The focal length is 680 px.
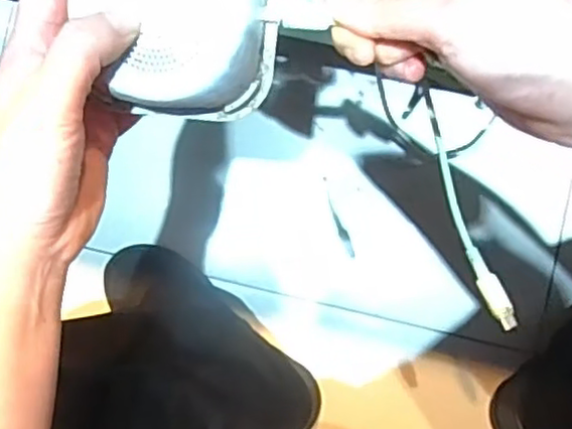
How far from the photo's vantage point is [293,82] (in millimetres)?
707

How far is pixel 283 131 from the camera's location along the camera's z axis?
714mm

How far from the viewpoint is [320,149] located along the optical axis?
2.349ft

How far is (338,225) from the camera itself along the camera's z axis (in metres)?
0.720

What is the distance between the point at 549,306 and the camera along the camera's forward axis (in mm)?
714

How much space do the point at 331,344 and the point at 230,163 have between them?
0.215m

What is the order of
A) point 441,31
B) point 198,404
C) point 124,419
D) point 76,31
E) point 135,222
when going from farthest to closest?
point 135,222 → point 198,404 → point 124,419 → point 441,31 → point 76,31

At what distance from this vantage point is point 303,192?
0.721 metres

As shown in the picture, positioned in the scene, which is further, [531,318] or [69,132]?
[531,318]

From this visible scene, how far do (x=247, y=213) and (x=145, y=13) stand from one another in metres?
0.466

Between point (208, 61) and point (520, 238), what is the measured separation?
0.520 m

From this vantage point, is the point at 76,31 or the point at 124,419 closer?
the point at 76,31

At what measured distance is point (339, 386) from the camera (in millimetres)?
716

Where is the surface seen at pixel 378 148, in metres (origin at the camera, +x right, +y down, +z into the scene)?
(0.092, -0.067, 0.708)

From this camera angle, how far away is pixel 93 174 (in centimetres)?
30.4

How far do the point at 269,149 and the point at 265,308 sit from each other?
0.165 metres

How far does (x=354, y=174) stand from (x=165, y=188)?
19.6cm

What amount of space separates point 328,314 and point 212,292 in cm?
12.4

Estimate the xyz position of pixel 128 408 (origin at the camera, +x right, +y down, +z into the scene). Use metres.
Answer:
(-0.101, 0.124, 0.432)

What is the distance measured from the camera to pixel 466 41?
0.262 m

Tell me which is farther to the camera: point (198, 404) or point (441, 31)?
point (198, 404)

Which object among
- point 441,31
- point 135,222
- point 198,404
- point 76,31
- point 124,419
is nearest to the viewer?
point 76,31

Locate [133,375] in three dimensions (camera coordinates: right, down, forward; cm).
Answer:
(-10.1, 10.6, 44.3)
